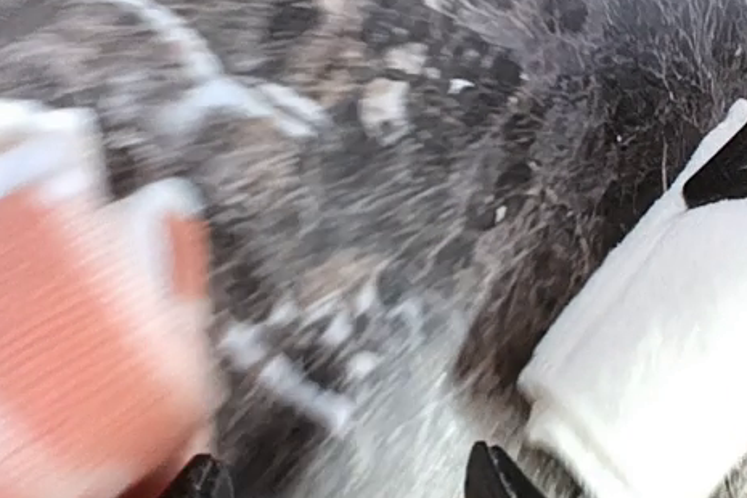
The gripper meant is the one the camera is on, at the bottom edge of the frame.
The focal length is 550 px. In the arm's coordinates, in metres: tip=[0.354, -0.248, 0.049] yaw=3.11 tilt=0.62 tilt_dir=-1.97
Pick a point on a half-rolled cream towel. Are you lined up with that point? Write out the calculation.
Half-rolled cream towel: at (669, 363)
Where the gripper would land if lowered vertically: (315, 432)
Offset right in the picture ~ 0.074 m
Offset up in the picture ~ 0.014 m
Picture right, in the arm's axes = (cos(yaw), sin(yaw)) = (cos(3.11), sin(3.11)) = (-1.000, 0.032)
Picture up, in the arm's axes = (-sin(yaw), cos(yaw)) = (-0.032, -1.000)
Move = offset right * picture right + offset up * picture up = 0.074 * (-1.000, 0.032) + 0.014 * (-0.032, -1.000) = (-0.074, -0.012) m
Target = tip + move = (0.354, -0.248) + (-0.074, -0.012) = (0.280, -0.260) m
Distance to move = sqrt((-0.074)**2 + (-0.012)**2) = 0.075 m
Lined up (within 0.02 m)? 0.075 >= 0.02, so no
